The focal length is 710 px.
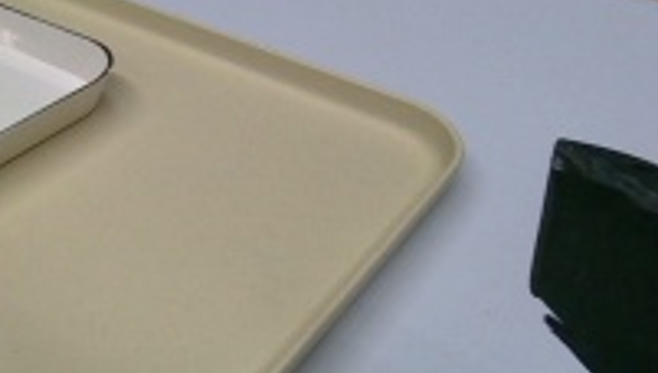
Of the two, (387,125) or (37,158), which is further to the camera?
(387,125)

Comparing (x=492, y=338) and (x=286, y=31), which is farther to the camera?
(x=286, y=31)

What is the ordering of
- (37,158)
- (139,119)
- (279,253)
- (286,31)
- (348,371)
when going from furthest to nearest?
(286,31) → (139,119) → (37,158) → (279,253) → (348,371)

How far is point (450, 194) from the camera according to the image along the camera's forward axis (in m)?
0.29

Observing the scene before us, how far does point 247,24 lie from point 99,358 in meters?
0.24

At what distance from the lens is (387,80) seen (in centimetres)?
35.6

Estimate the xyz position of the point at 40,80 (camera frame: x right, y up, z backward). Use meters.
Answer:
(-0.134, 0.049, -0.313)

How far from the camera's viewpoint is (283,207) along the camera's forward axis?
263mm

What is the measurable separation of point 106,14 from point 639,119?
26.4 cm

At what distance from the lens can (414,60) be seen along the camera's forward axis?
37.5 cm

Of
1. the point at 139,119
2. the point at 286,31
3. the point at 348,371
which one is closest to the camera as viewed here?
the point at 348,371

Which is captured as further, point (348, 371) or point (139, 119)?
point (139, 119)

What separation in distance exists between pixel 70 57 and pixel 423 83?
0.17 m

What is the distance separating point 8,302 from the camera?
21.3cm

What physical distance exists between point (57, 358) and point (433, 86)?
22.4 centimetres

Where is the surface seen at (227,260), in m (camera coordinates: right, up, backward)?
(-0.034, -0.024, -0.240)

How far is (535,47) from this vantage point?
401 mm

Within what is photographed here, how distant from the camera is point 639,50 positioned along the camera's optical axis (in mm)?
406

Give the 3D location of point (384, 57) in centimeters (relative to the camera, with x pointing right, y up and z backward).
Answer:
(2.7, 6.7, -37.4)

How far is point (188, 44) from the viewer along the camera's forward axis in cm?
34.7

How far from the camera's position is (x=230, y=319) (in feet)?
0.72
